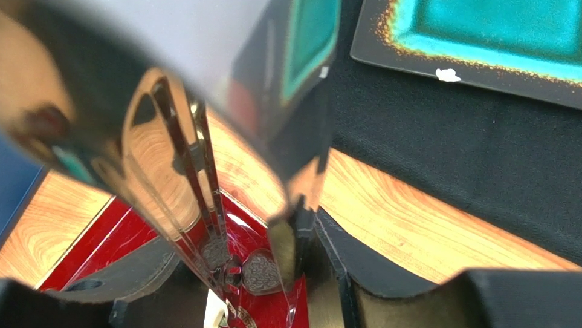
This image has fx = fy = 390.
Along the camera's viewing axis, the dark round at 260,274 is 253 millimeters out.
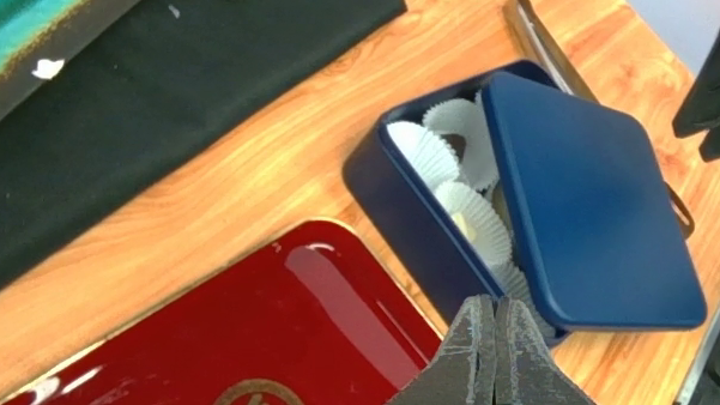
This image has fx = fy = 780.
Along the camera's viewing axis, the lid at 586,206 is 527 millimeters out.
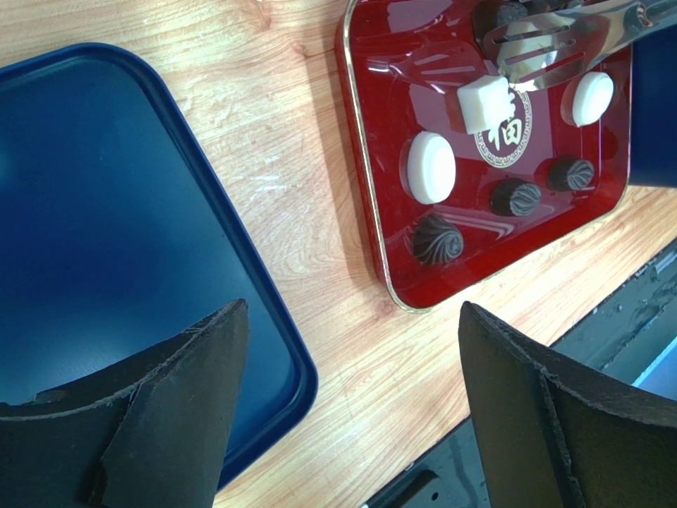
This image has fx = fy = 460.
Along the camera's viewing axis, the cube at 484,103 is 252 millimeters out.
